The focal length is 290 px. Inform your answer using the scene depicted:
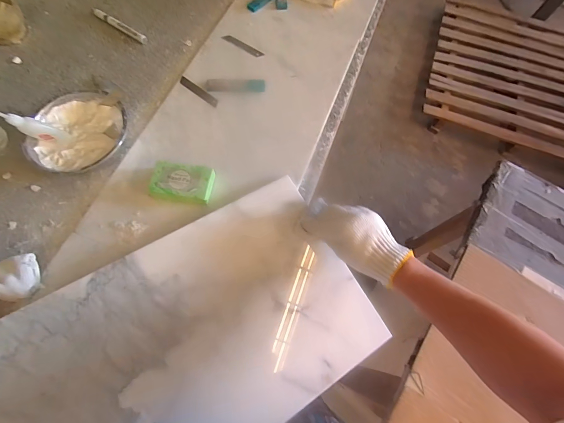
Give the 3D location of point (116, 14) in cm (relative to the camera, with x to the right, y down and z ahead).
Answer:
(-36.4, -43.5, 63.4)

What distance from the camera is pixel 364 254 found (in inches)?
15.36

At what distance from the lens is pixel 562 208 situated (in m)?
0.655

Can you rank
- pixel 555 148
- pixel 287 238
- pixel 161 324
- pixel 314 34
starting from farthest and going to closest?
pixel 555 148 → pixel 314 34 → pixel 287 238 → pixel 161 324

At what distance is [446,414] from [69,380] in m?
0.595

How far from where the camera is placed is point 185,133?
523mm

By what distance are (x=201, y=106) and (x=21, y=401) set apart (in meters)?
0.495

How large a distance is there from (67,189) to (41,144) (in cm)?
8.3

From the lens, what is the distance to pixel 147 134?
20.58 inches

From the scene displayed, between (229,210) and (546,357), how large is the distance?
15.52 inches

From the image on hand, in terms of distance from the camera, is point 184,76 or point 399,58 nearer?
point 184,76

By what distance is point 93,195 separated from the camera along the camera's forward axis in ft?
1.576

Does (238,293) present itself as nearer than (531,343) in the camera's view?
No

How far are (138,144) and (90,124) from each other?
0.272 ft

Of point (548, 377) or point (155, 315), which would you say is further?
point (155, 315)

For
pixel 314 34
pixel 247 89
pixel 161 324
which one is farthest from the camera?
pixel 314 34

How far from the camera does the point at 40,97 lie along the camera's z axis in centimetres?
54.7

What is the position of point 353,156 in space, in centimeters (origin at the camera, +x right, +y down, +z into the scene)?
(36.5, -28.1, 147.4)

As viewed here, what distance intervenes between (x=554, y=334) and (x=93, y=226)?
33.83 inches

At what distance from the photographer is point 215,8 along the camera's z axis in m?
0.650

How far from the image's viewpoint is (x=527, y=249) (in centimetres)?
62.0

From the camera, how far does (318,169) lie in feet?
1.716

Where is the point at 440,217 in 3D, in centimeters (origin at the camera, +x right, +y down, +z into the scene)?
(71.7, 2.6, 129.8)
